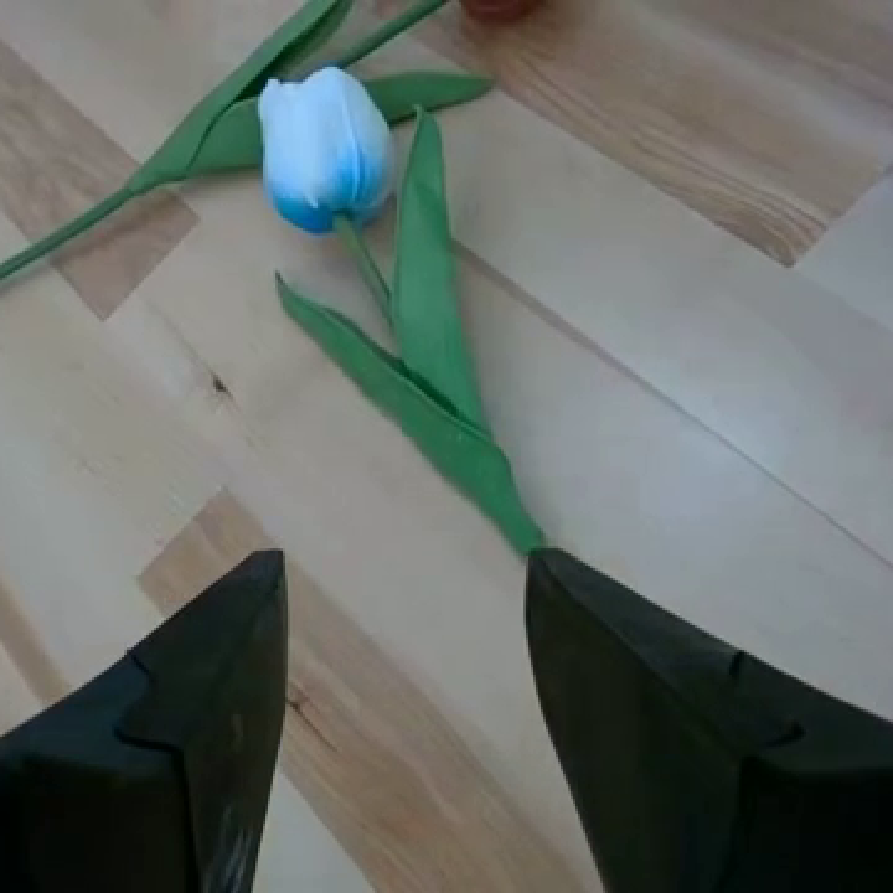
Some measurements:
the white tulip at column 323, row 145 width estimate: 36 mm
